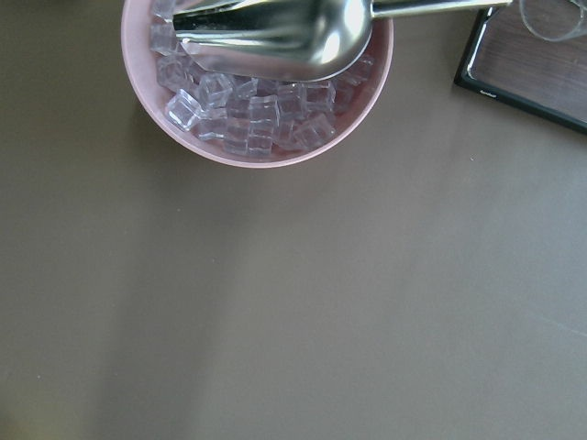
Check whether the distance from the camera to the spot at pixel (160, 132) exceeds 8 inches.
Yes.
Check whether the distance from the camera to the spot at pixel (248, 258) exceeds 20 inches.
No.
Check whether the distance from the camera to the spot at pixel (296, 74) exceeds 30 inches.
No.
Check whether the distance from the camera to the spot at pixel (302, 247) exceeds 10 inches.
Yes.
